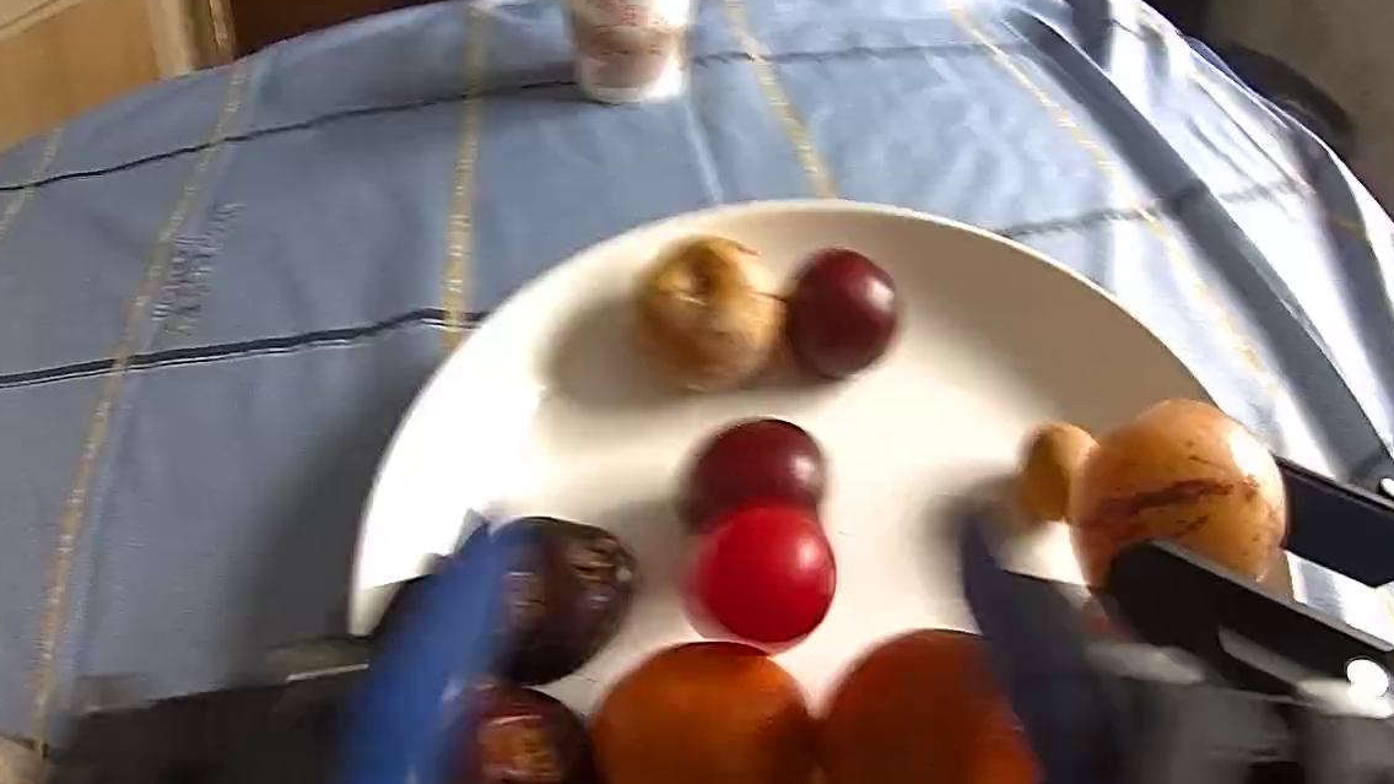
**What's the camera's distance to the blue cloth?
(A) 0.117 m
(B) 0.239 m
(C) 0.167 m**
B

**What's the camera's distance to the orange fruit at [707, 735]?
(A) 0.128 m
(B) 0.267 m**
A

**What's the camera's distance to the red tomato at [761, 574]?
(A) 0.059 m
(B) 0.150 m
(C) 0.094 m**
B

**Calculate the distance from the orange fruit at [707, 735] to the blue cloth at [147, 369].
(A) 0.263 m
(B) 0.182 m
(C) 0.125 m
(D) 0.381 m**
A

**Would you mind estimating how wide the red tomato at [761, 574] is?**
0.031 m

